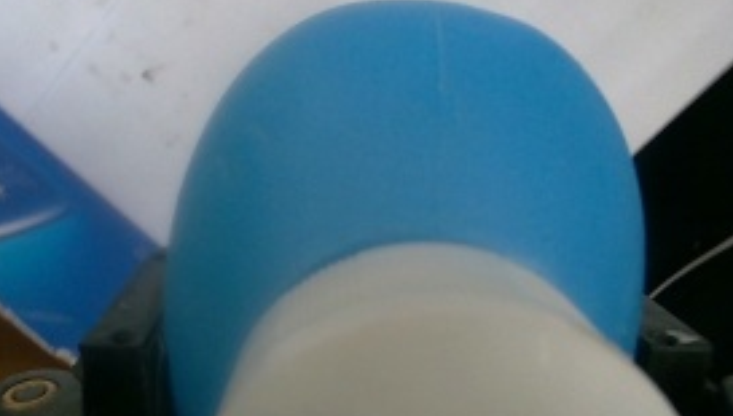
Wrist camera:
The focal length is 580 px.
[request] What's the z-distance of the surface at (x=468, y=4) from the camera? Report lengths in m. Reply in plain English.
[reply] In this image, the depth of the surface at (x=468, y=4) is roughly 0.364m.
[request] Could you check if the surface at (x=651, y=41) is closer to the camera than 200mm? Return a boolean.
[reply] False
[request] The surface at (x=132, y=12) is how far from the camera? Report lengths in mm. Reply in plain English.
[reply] The z-distance from the camera to the surface at (x=132, y=12) is 340mm.
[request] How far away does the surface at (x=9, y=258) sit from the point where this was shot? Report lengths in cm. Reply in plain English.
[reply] From the viewpoint of this photo, the surface at (x=9, y=258) is 23.2cm away.
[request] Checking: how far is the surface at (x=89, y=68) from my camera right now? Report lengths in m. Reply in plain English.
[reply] Along the camera's viewing axis, the surface at (x=89, y=68) is 0.343m out.
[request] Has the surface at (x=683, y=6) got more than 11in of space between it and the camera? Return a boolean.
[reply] True
